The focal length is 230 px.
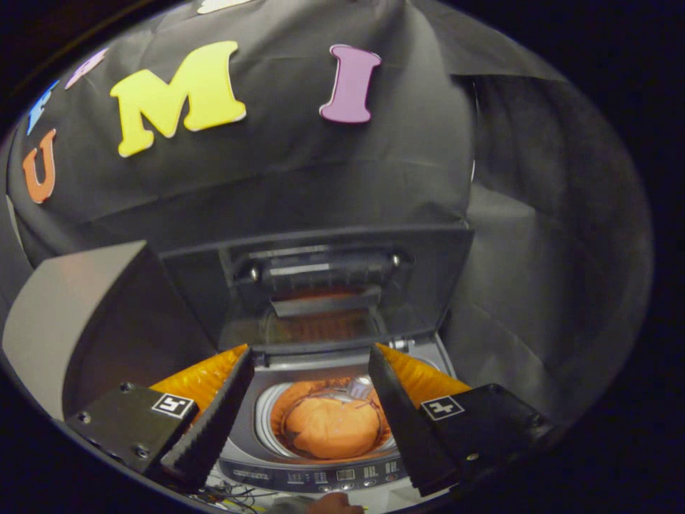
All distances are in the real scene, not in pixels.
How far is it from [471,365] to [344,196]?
2.534 ft

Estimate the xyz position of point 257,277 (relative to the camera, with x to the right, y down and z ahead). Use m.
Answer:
(-0.094, 0.026, 0.241)

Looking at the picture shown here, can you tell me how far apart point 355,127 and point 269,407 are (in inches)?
27.48

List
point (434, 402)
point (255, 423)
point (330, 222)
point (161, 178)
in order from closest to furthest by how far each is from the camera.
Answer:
point (434, 402) < point (255, 423) < point (161, 178) < point (330, 222)

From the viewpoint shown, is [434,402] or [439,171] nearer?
[434,402]

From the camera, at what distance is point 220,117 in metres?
0.370

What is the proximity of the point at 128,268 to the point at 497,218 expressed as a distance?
2.499 feet

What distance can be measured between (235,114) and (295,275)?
1.502 ft

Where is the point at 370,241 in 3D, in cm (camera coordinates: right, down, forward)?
(3.0, -1.8, 23.9)

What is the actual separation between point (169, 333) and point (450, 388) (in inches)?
13.97

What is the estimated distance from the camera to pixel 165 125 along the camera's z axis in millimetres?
323

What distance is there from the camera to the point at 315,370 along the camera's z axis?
1.067 feet

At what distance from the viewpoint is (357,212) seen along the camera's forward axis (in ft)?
2.134

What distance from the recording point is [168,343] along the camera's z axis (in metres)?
0.239

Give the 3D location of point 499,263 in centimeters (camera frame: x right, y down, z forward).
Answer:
(43.3, 1.7, 52.2)

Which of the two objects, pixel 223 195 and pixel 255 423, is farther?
pixel 223 195

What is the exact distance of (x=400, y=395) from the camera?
8.7 centimetres

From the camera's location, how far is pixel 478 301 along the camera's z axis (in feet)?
1.952

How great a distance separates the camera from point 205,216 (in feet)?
1.770

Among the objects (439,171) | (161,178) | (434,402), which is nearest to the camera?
(434,402)

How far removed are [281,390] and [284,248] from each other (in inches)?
10.55

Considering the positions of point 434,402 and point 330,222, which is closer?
point 434,402

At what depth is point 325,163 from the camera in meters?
0.547
